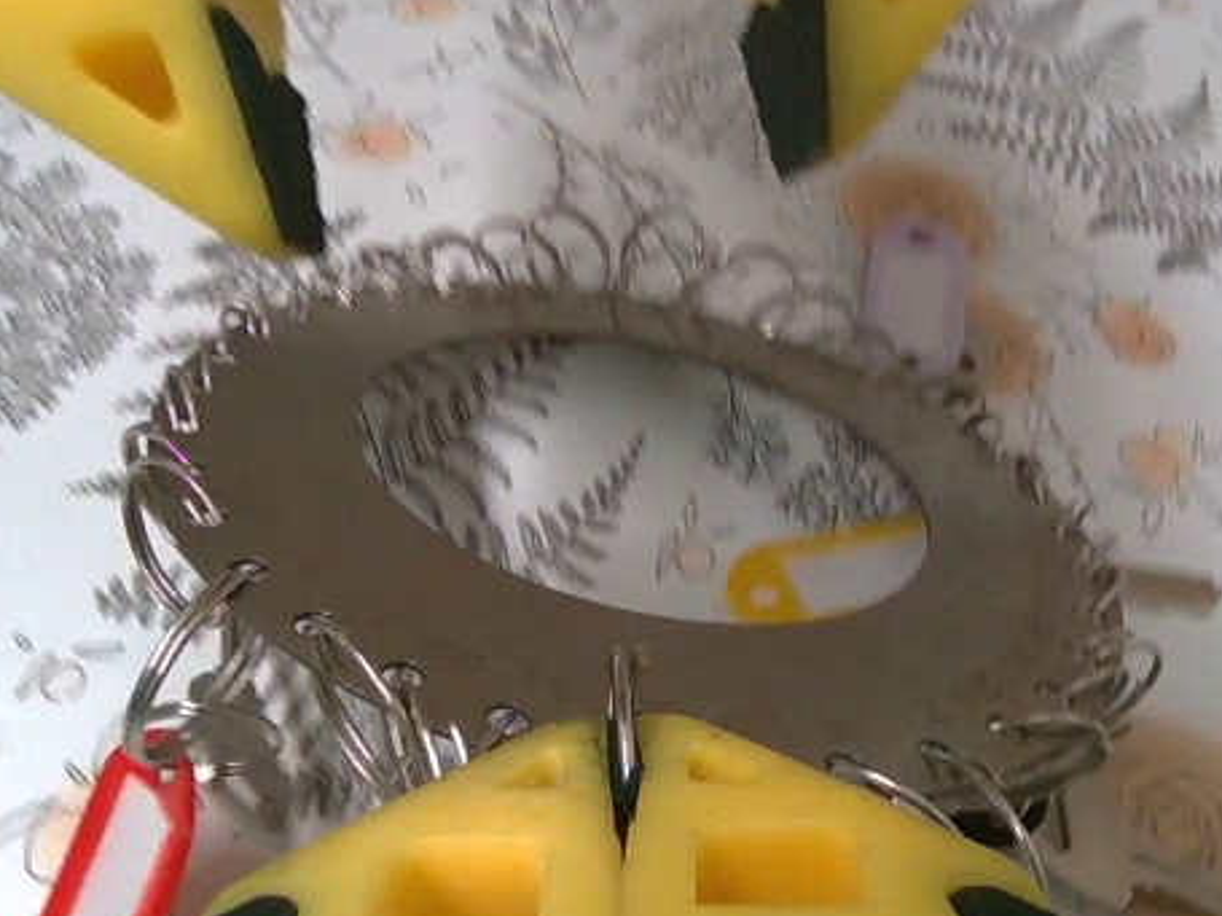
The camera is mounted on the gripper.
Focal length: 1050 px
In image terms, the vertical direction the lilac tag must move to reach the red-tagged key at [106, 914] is down.
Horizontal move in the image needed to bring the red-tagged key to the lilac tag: right.
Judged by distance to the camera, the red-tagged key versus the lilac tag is closer.
